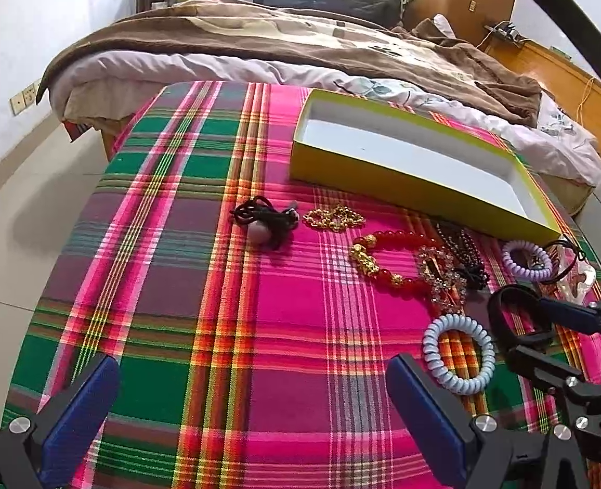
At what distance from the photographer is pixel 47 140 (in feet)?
3.700

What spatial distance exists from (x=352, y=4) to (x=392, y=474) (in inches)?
107.12

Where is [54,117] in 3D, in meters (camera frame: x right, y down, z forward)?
(-1.213, -0.678, 1.171)

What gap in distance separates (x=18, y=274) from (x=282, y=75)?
0.899 m

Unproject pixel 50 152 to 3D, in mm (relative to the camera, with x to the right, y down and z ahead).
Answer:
(-1093, -440, 1064)

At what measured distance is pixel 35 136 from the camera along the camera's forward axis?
105.4 centimetres

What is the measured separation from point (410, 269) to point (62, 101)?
2.776 ft

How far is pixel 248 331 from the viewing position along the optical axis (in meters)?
0.162

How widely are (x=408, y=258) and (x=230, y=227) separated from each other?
12.8 cm

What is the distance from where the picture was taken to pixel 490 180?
34.0cm

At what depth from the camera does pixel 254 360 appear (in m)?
0.151

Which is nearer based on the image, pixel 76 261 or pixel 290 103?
pixel 76 261

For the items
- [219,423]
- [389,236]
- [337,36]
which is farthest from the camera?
[337,36]

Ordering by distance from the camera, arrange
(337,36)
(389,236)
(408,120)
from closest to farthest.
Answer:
1. (389,236)
2. (408,120)
3. (337,36)

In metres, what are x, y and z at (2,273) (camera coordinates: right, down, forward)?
(-0.878, 0.075, 0.638)

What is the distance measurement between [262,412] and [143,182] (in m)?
0.193

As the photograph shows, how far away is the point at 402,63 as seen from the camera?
3.066ft

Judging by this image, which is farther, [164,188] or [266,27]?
[266,27]

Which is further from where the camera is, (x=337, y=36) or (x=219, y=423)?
(x=337, y=36)

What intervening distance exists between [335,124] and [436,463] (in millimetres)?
340

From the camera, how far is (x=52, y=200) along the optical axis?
0.872 meters

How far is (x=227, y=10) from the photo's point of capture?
3.138 ft

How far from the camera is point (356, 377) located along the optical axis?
15.5cm
